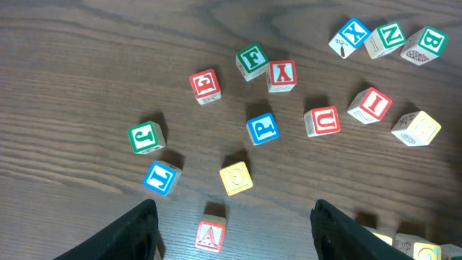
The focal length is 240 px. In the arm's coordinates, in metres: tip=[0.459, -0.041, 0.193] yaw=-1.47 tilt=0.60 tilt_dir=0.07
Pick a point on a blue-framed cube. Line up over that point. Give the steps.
Blue-framed cube: at (262, 126)
Spot straight below the gripper: (228, 181)
Error right in the image ≈ 0.037 m
Error up in the image ≈ 0.063 m
Image right, in the arm's axes = (cos(yaw), sin(yaw)) = (cos(-1.47), sin(-1.47)) = (0.101, -0.995)
Image up, in the arm's axes = (-sin(yaw), cos(yaw)) = (0.995, 0.101)
Move = error right × image right + error up × image up = 0.037 × (0.101, -0.995) + 0.063 × (0.995, 0.101) = (0.066, -0.030) m
Target = tip + move = (0.459, -0.041) + (0.066, -0.030) = (0.525, -0.071) m
Distance to move = √(0.066² + (-0.030)²) = 0.072 m
Lined up before moving (within 0.02 m)? 0.072 ≥ 0.02, so no
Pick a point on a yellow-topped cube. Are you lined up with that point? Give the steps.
Yellow-topped cube: at (234, 174)
Spot straight below the gripper: (228, 181)
Error right in the image ≈ 0.007 m
Error up in the image ≈ 0.008 m
Image right, in the arm's axes = (cos(yaw), sin(yaw)) = (cos(-1.47), sin(-1.47)) = (0.101, -0.995)
Image up, in the arm's axes = (-sin(yaw), cos(yaw)) = (0.995, 0.101)
Move = error right × image right + error up × image up = 0.007 × (0.101, -0.995) + 0.008 × (0.995, 0.101) = (0.009, -0.006) m
Target = tip + move = (0.459, -0.041) + (0.009, -0.006) = (0.468, -0.047) m
Distance to move = √(0.009² + (-0.006)²) = 0.011 m
Lined up (within 0.02 m)? 0.011 < 0.02, so yes
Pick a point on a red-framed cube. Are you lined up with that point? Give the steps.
Red-framed cube: at (204, 82)
Spot straight below the gripper: (228, 181)
Error right in the image ≈ -0.030 m
Error up in the image ≈ 0.114 m
Image right, in the arm's axes = (cos(yaw), sin(yaw)) = (cos(-1.47), sin(-1.47)) = (0.101, -0.995)
Image up, in the arm's axes = (-sin(yaw), cos(yaw)) = (0.995, 0.101)
Move = error right × image right + error up × image up = -0.030 × (0.101, -0.995) + 0.114 × (0.995, 0.101) = (0.110, 0.041) m
Target = tip + move = (0.459, -0.041) + (0.110, 0.041) = (0.569, 0.000) m
Distance to move = √(0.110² + 0.041²) = 0.117 m
Lined up (within 0.02 m)? 0.117 ≥ 0.02, so no
